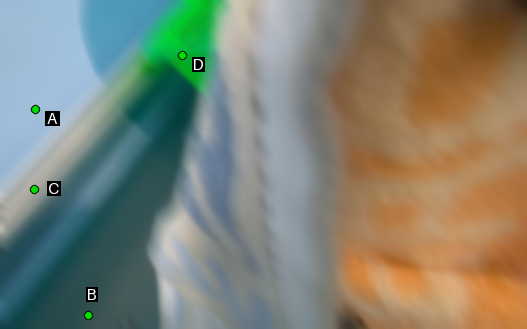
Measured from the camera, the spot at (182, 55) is 27 centimeters away.
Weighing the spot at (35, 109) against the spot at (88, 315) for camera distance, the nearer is the spot at (88, 315).
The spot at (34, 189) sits 28 centimeters from the camera.
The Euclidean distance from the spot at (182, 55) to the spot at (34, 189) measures 20 centimeters.
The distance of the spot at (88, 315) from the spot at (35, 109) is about 22 centimeters.
